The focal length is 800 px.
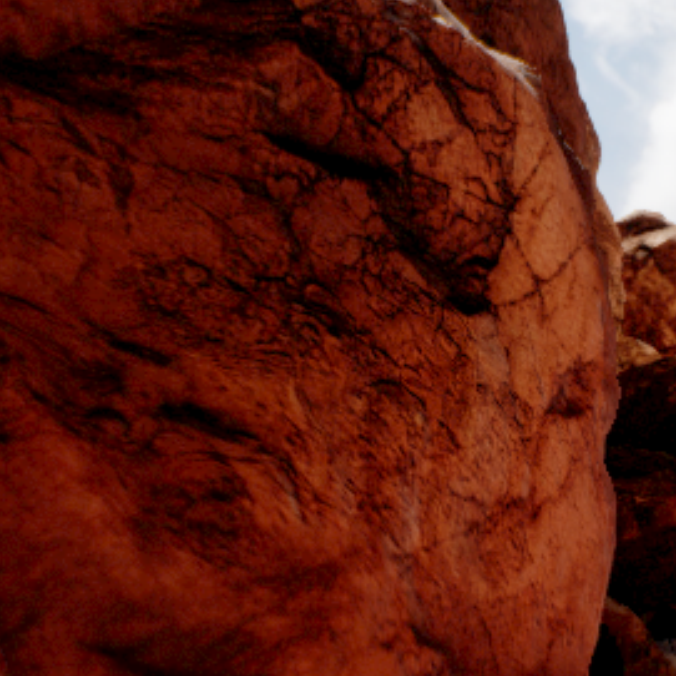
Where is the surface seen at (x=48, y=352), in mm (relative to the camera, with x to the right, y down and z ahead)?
(-2383, 157, 7418)

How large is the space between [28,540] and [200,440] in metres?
1.91

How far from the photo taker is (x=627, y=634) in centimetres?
2995

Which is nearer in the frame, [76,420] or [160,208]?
[76,420]

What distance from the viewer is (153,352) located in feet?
27.6

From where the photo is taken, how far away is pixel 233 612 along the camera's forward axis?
22.6ft

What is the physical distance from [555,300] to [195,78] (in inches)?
302

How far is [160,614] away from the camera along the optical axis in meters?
6.60

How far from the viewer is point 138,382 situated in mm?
8045

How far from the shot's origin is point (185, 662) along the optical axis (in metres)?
6.72

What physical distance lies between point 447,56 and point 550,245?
409 centimetres

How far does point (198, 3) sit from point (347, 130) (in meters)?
2.96

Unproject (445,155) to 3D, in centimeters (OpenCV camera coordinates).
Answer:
(203, -324, 1441)

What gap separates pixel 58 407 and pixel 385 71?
31.5ft

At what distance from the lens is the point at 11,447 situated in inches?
258

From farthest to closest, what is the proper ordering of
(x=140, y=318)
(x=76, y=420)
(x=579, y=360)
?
(x=579, y=360), (x=140, y=318), (x=76, y=420)

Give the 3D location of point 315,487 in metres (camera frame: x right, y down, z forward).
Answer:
(-0.17, 1.56, 8.35)

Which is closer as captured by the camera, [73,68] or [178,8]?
[73,68]

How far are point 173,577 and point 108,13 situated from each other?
27.9ft

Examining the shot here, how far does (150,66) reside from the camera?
12.2 metres

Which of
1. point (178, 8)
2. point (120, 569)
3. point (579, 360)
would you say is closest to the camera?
point (120, 569)

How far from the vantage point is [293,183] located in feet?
41.2
